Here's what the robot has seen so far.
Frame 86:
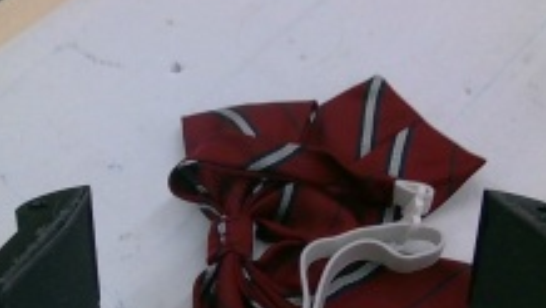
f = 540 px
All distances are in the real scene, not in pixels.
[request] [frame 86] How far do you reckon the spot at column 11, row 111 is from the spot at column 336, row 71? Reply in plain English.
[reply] That's roughly 15.3 centimetres.
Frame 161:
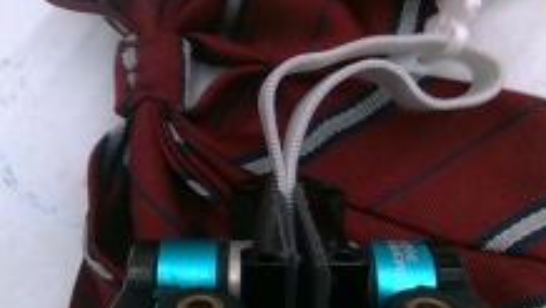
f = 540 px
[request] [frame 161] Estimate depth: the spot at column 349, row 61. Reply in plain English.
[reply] Maybe 11.0 centimetres.
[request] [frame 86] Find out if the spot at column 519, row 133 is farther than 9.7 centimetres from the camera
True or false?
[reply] True
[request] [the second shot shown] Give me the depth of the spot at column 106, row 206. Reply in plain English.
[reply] Close to 10.4 centimetres.
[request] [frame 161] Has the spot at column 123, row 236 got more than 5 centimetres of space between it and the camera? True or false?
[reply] True
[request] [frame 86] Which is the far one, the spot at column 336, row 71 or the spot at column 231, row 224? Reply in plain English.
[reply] The more distant is the spot at column 336, row 71.
